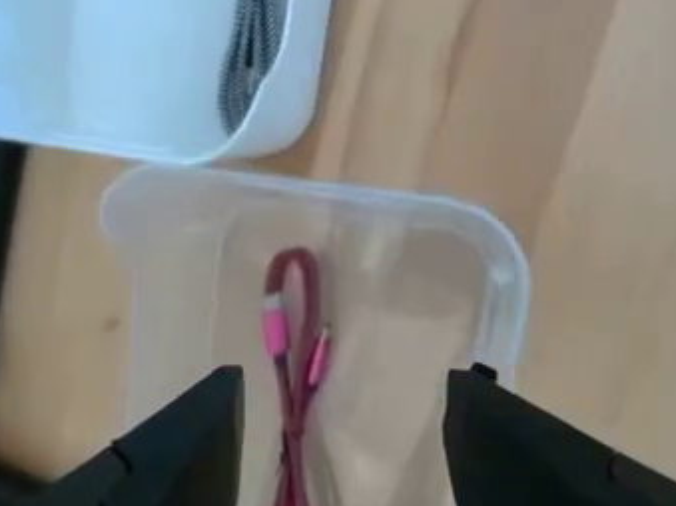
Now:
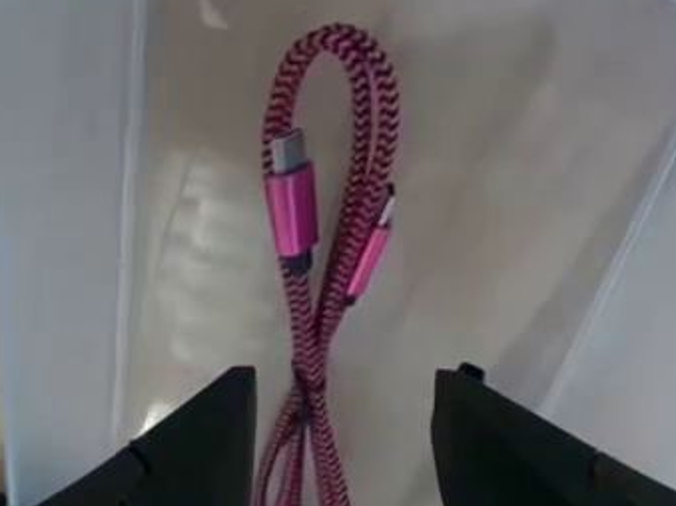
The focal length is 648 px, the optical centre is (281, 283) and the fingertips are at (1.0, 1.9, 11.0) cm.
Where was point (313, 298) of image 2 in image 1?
[293, 386]
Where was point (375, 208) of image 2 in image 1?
[318, 330]
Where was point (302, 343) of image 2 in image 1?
[289, 414]
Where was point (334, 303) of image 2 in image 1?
[306, 390]
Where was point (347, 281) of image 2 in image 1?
[309, 374]
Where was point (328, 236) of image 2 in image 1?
[296, 348]
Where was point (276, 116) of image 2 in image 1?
[270, 284]
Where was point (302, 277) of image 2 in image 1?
[284, 368]
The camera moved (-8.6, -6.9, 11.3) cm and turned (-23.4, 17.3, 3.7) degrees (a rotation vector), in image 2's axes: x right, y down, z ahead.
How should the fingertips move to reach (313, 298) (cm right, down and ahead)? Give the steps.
Match in image 1: (293, 386)
Lens distortion: small
Corrected for the turn = (293, 386) rotated by (23.4, -17.3, -3.7) degrees = (86, 119)
Shift in x = 86 - 313 = -227 px
Pixels from centre = 86 - 281 = -195 px
Depth = (focal length * move right - pixels from centre * move ahead) / shift = (648 * (-8.6) - (-195) * 11.3) / (-227) = (-5572.8 - (-2203.5)) / (-227) = -3369.3 / (-227) = 14.8 cm
Right of the camera = (x - centre x) * depth / focal length = (313 - 281) * 14.8 / 648 = 0.7 cm
Down from the camera = (y - centre y) * depth / focal length = (298 - 283) * 14.8 / 648 = 0.3 cm
Offset = (right, down, depth) - fingertips = (0.7, 0.3, 14.8) - (1.0, 1.9, 11.0) = (-0.3, -1.6, 3.8) cm
Between the fingers? no
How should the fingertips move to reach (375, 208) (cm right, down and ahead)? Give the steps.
Match in image 1: (318, 330)
Lens distortion: small
Corrected for the turn = (318, 330) rotated by (23.4, -17.3, -3.7) degrees = (107, 56)
Shift in x = 107 - 375 = -268 px
Pixels from centre = 107 - 281 = -174 px
Depth = (focal length * move right - pixels from centre * move ahead) / shift = (648 * (-8.6) - (-174) * 11.3) / (-268) = (-5572.8 - (-1966.2)) / (-268) = -3606.6 / (-268) = 13.5 cm
Right of the camera = (x - centre x) * depth / focal length = (375 - 281) * 13.5 / 648 = 2.0 cm
Down from the camera = (y - centre y) * depth / focal length = (208 - 283) * 13.5 / 648 = -1.6 cm
Offset = (right, down, depth) - fingertips = (2.0, -1.6, 13.5) - (1.0, 1.9, 11.0) = (1.0, -3.5, 2.5) cm
Between the fingers? no
